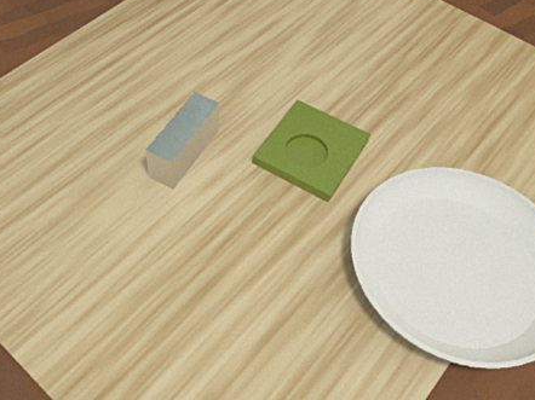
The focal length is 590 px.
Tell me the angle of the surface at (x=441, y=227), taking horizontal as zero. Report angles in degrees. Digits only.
0
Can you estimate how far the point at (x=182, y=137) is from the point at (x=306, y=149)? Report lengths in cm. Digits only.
10.0
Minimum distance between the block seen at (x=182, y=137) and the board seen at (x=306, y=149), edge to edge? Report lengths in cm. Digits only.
3.8
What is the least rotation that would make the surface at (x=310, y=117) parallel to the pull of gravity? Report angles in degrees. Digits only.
90
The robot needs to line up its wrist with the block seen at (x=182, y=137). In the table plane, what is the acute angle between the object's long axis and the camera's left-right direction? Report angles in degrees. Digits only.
62
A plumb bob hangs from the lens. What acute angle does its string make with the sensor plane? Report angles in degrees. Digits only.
56
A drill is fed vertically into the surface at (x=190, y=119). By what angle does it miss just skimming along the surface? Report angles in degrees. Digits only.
90
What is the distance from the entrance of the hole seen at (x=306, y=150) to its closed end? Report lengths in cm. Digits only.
0.4
